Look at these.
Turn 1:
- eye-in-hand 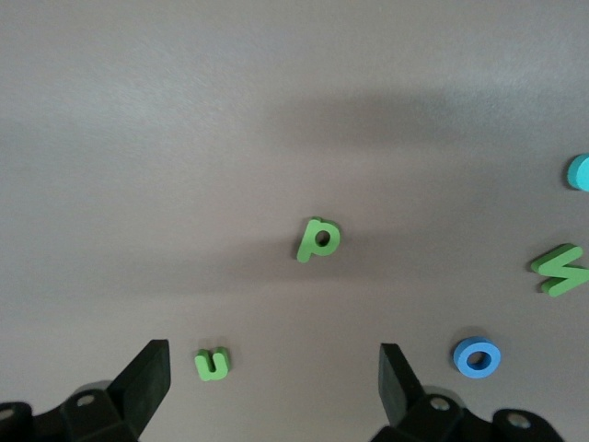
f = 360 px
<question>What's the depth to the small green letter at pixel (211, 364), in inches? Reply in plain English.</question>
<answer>11.1 inches or so.</answer>
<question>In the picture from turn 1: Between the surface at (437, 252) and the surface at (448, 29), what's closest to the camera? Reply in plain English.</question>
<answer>The surface at (448, 29) is the nearer one.</answer>
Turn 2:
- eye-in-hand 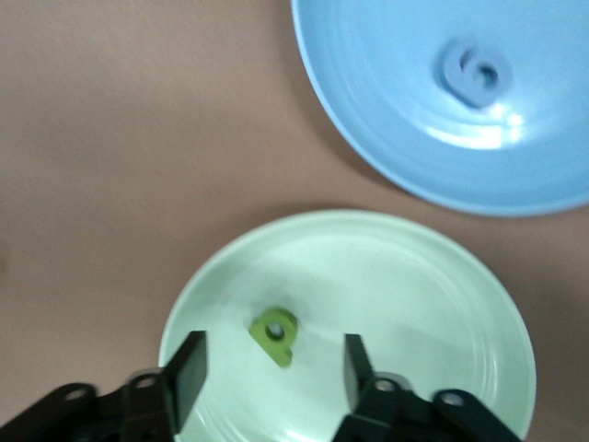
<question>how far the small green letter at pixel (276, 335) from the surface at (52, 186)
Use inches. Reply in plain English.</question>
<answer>The distance is about 6.0 inches.</answer>
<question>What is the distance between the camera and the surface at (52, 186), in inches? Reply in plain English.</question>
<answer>Looks like 7.9 inches.</answer>
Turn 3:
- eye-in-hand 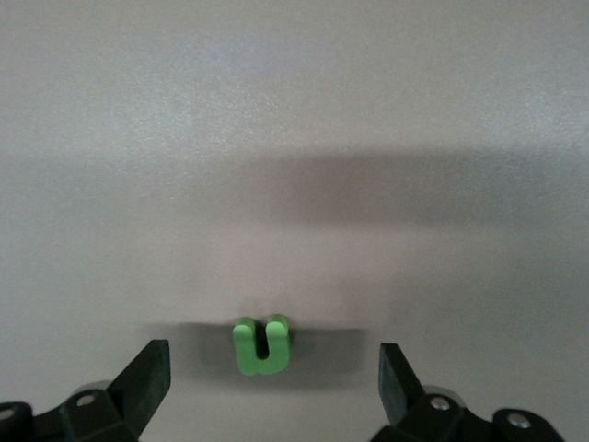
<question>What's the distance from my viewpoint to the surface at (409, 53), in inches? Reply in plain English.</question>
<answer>The surface at (409, 53) sits about 5.3 inches away.</answer>
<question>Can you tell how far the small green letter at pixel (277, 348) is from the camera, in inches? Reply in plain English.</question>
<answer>Approximately 6.2 inches.</answer>
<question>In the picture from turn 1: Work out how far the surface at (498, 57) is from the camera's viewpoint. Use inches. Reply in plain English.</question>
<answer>That's 8.5 inches.</answer>
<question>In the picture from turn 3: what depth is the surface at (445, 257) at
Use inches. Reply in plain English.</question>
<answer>That's 5.9 inches.</answer>
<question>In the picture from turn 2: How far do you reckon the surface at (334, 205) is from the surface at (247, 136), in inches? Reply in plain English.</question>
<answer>Somewhere around 2.3 inches.</answer>
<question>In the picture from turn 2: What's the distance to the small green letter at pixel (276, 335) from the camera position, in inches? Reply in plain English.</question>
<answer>Depth: 7.9 inches.</answer>
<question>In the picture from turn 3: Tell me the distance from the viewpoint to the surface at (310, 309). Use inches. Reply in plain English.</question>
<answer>The camera is 6.2 inches from the surface at (310, 309).</answer>
